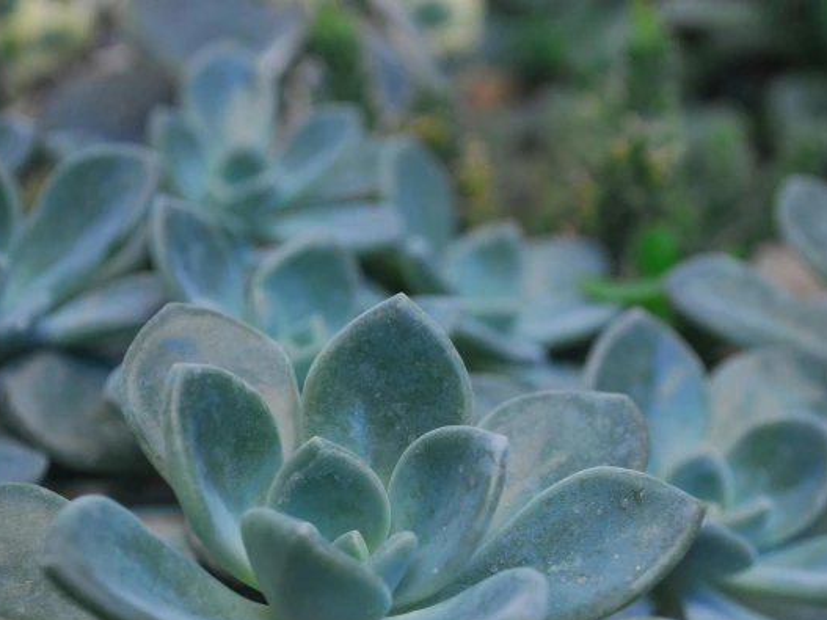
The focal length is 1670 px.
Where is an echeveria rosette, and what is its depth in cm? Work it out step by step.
Pixel: (265, 164)
Edge pixels: (159, 110), (400, 233)
Size in the image = √((400 − 159)² + (233 − 110)²) = 271 px
True size ≈ 7.3 cm
Distance = focal length × true size ÷ size in the image = 1670 × 7.3 ÷ 271 = 45.0 cm
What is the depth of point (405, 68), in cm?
55.5
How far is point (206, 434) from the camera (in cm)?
30.4
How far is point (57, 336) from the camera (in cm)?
38.0
